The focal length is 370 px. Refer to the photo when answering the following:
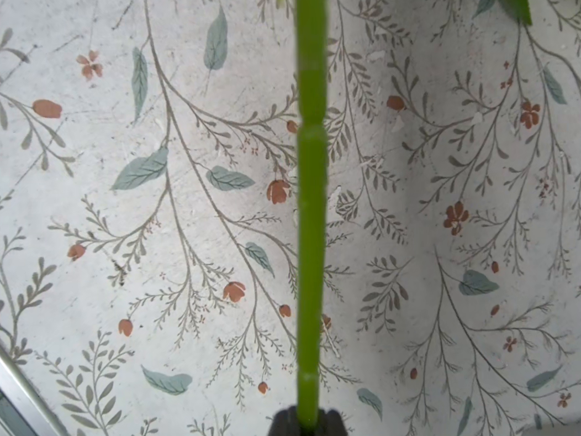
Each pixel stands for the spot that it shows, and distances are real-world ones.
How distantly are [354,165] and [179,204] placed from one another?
0.095 meters

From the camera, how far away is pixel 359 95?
198 mm

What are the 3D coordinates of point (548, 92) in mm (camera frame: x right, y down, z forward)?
(162, -73, 223)

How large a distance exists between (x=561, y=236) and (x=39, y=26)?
32.3 centimetres

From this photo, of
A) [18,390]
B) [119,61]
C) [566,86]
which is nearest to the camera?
[119,61]

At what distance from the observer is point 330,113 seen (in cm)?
19.7

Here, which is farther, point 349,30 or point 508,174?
point 508,174

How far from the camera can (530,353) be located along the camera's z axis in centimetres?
27.0

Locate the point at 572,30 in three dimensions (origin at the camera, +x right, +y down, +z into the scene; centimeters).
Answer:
(17.4, -10.7, 21.7)

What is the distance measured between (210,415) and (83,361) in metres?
0.075

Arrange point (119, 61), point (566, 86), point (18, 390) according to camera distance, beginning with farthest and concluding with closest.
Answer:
point (566, 86)
point (18, 390)
point (119, 61)

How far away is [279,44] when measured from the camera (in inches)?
7.23

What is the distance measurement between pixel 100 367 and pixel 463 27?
0.261 metres

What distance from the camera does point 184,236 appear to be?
0.641ft

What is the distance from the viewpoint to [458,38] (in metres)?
0.203

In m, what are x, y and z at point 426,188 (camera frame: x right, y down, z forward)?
(0.082, -0.017, 0.219)

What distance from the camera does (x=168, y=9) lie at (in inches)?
6.71

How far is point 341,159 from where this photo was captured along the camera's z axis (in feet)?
0.669

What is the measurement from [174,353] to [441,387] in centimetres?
18.3

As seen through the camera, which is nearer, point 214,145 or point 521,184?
point 214,145

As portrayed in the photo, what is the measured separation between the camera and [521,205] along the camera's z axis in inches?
9.35

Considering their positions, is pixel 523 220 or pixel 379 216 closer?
pixel 379 216
